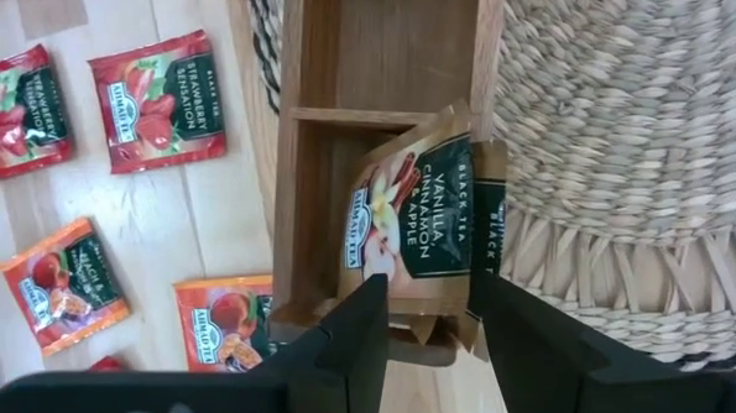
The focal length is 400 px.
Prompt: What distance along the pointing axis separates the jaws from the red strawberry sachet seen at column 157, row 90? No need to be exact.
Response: 0.13 m ahead.

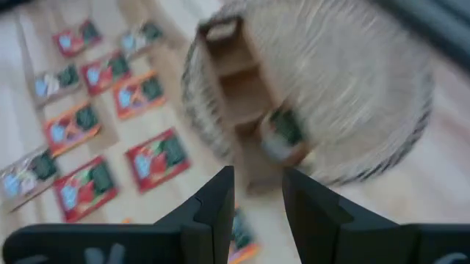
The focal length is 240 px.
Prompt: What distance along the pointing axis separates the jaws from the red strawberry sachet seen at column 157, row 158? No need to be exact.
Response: 0.20 m ahead.

